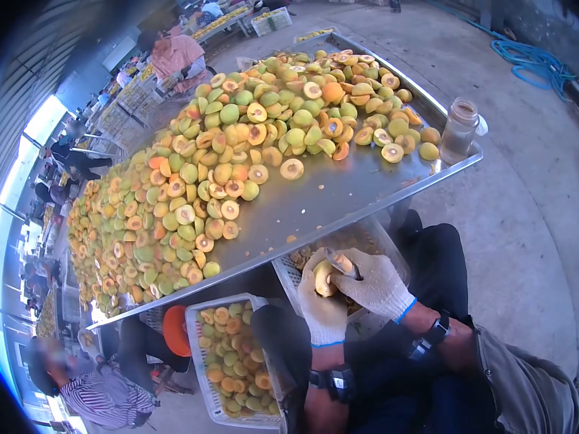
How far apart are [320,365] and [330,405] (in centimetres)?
8.9

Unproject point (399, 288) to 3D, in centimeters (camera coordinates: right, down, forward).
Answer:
(17.1, 11.2, 30.6)

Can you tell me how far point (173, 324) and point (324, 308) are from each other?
0.922m

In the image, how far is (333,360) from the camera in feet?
1.062

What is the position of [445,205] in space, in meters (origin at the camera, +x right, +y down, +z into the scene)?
(0.723, -0.059, 0.854)

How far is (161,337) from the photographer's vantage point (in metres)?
0.998

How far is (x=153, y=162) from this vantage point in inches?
25.35

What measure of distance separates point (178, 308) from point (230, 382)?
438 millimetres

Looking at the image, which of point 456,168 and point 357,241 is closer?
point 456,168

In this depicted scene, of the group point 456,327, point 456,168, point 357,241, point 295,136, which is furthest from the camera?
point 357,241

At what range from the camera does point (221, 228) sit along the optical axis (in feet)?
2.180

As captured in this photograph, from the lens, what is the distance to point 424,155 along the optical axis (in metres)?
0.540

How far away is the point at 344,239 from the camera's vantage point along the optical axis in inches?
35.57

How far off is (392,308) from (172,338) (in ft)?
3.420

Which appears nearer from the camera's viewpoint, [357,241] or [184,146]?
[184,146]

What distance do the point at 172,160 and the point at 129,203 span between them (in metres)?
0.267

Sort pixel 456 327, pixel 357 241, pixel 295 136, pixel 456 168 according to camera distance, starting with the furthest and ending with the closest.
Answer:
1. pixel 357 241
2. pixel 295 136
3. pixel 456 168
4. pixel 456 327

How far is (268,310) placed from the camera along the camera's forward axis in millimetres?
530

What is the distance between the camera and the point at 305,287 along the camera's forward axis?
34.7 centimetres

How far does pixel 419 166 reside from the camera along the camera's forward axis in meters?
0.545

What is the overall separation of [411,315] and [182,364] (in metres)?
1.291

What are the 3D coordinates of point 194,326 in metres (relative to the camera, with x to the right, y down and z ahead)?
(-0.401, 0.443, 0.775)

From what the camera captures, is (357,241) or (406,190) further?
(357,241)
